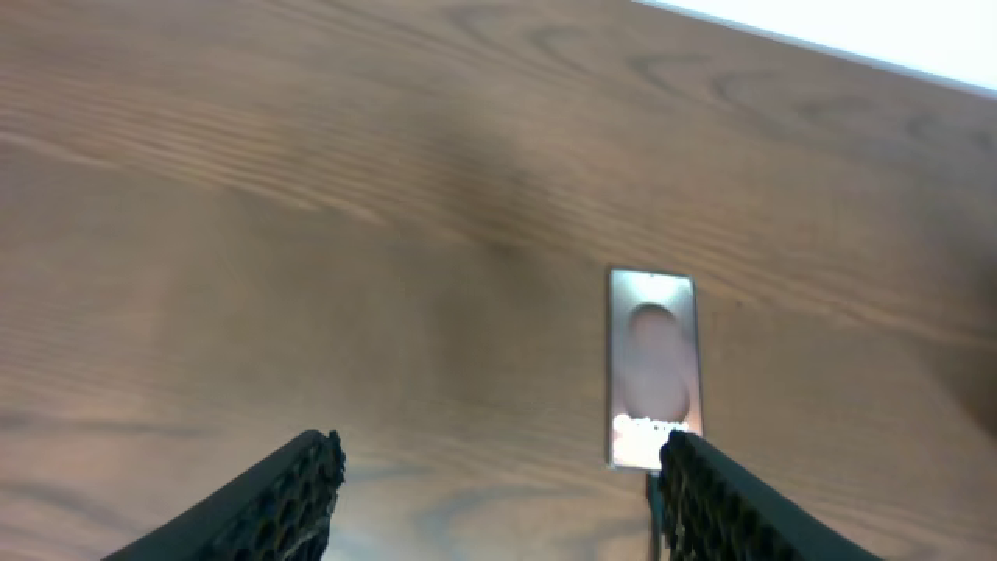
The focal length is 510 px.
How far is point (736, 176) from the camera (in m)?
0.501
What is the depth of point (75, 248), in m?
0.371
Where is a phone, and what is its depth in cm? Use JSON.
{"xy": [651, 352], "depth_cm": 41.6}
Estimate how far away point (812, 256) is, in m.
0.483
